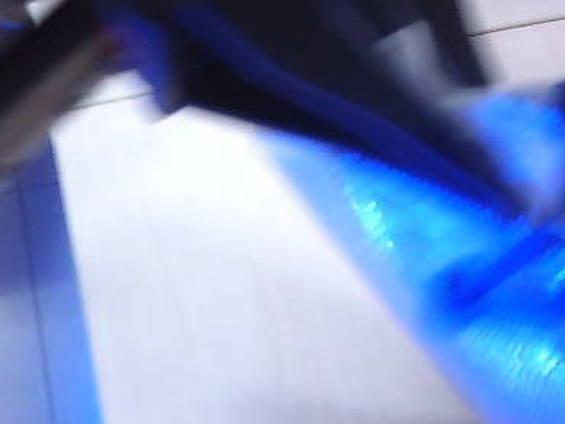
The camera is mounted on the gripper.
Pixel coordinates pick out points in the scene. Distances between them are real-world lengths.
As the crow flies, the spot at pixel (x=0, y=227) to the spot at pixel (x=155, y=184) is 86.4 cm.
The segment joining the spot at pixel (x=196, y=395) and the spot at pixel (x=278, y=72) has a length of 28.3 cm.
In this image, the depth of the spot at pixel (x=514, y=84) is roughly 50.1 cm.
From the lens, the spot at pixel (x=278, y=72) is about 12.4 cm away.
Relative to the camera, the spot at pixel (x=196, y=395) sits at a depth of 37.3 cm.
In terms of distance to the camera, between the spot at pixel (x=72, y=94) and the spot at pixel (x=155, y=184) the larger belongs to the spot at pixel (x=155, y=184).
